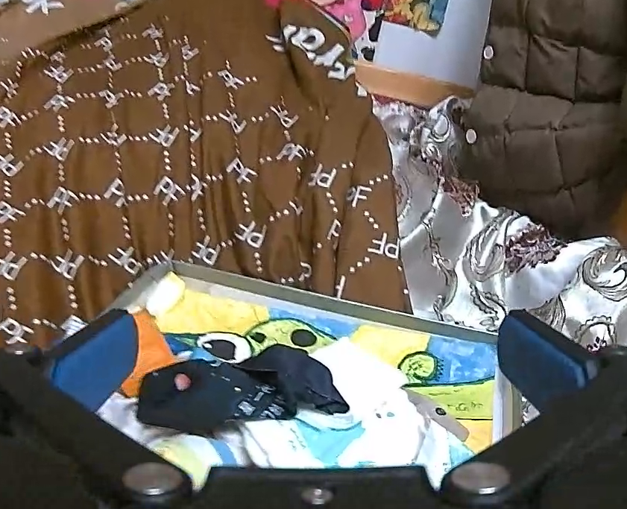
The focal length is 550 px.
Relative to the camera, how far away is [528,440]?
6.9 cm

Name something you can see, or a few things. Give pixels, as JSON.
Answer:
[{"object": "silvery floral sheet", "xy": [511, 250]}, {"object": "brown quilted jacket", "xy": [623, 19]}, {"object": "brown blanket", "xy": [116, 153]}, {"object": "dark sock", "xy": [243, 391]}, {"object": "shallow tray", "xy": [176, 276]}]

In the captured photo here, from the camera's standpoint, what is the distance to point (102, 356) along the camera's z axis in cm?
11.2

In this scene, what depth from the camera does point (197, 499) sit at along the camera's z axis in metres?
0.060

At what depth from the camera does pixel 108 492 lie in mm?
60

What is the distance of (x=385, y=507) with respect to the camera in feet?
0.192

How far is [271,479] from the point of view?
0.063 metres
